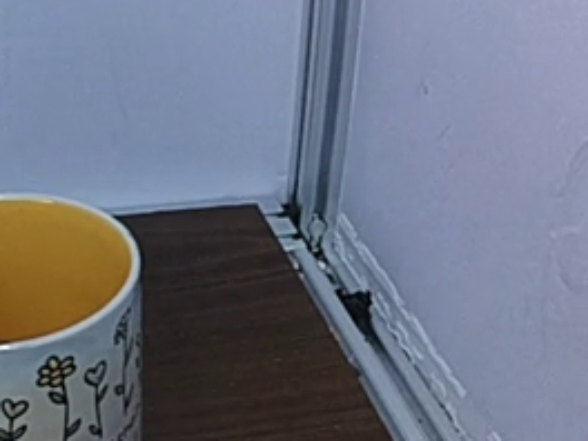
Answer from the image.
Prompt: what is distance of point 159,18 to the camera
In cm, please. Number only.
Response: 46

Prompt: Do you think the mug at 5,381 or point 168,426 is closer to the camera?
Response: mug at 5,381

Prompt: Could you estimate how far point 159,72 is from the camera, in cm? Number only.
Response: 48

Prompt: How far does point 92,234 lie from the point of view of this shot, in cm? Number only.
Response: 25

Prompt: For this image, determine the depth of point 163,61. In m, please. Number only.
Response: 0.48

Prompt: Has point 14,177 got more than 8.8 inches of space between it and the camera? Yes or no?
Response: yes

